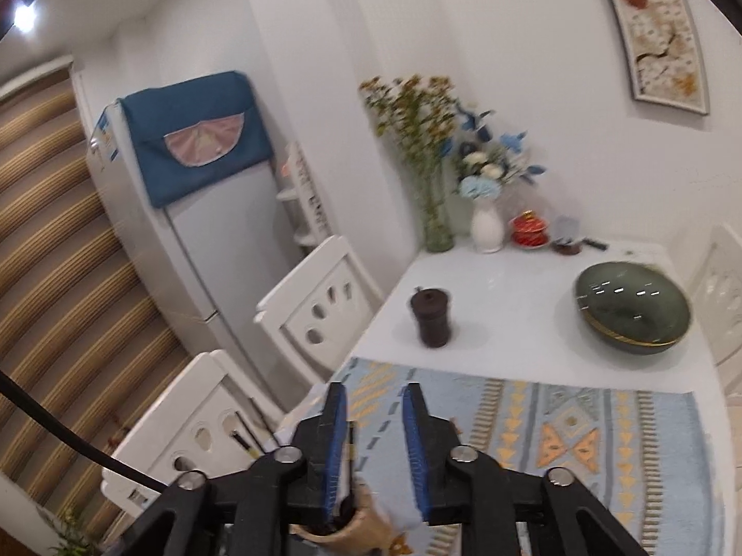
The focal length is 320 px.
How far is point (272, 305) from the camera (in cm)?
61.7
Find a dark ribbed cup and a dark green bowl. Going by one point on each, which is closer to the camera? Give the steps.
Dark ribbed cup: pixel (432, 318), depth ≈ 56.5 cm
Dark green bowl: pixel (634, 313), depth ≈ 47.7 cm
Comparison: 47.7 < 56.5
Closer: dark green bowl
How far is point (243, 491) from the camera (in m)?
0.062
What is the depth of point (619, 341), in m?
0.394
